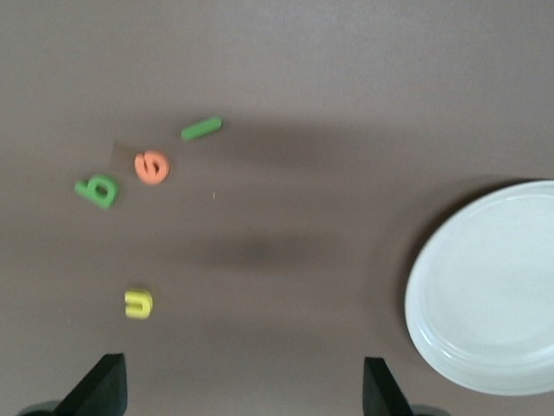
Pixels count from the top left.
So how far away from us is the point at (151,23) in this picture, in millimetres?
303 millimetres.
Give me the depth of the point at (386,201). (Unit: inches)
13.1 inches.
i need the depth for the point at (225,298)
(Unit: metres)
0.373 metres.
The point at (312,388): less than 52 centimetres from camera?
Yes.
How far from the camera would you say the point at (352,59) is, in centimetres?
30.2 centimetres.
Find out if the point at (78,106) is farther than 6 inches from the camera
Yes.
